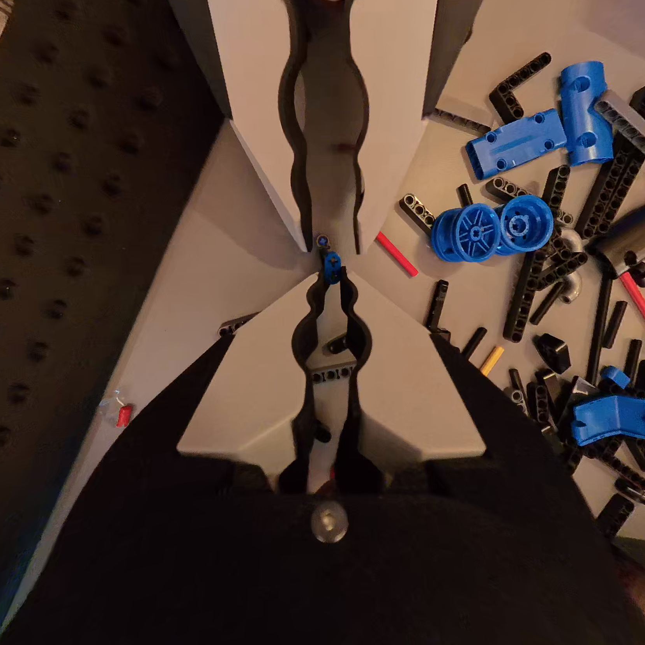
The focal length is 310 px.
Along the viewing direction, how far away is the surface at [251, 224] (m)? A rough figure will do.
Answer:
Looks like 0.17 m.
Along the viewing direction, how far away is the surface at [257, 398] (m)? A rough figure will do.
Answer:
Looks like 0.08 m.
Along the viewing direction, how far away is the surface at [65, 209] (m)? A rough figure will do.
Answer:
Looks like 0.15 m.
